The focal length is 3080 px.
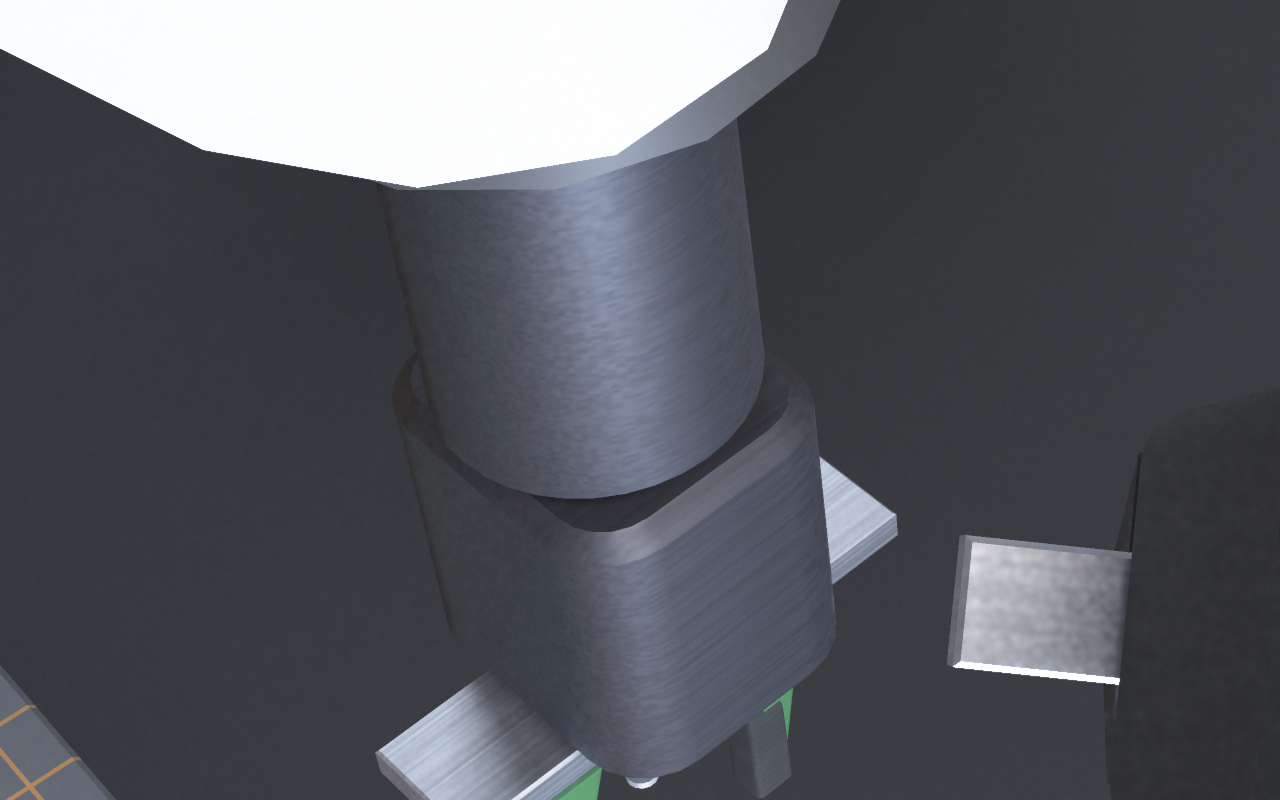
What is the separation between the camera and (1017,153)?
7.168 feet

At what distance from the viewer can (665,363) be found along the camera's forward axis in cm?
39.5

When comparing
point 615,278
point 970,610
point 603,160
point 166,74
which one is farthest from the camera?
point 615,278

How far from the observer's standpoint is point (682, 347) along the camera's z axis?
39.6 centimetres

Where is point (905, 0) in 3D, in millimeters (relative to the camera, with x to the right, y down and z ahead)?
(196, -295, 2278)

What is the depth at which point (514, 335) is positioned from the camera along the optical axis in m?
0.388

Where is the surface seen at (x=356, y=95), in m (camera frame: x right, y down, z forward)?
(-0.029, -0.031, 0.316)

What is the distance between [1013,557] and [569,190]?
0.143 metres

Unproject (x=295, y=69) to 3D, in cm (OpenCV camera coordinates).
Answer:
(-3.5, -3.4, 31.5)

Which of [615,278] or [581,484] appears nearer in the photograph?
[615,278]

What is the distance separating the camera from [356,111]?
0.318 m

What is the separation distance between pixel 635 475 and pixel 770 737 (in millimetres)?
109

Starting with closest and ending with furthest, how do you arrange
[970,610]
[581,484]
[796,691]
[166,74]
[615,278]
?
[970,610], [166,74], [615,278], [581,484], [796,691]

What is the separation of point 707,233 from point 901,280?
172.8cm

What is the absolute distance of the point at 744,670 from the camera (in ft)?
1.448

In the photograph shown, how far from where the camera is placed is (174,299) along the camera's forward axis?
207.4cm

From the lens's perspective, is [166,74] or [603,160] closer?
[166,74]

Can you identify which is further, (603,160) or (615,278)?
(615,278)

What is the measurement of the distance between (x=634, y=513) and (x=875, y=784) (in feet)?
4.807

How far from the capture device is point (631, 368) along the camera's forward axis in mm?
393

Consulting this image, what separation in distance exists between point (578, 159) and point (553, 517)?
0.104 metres

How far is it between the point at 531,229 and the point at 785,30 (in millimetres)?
44

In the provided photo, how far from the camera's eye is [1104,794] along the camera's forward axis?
6.084 ft
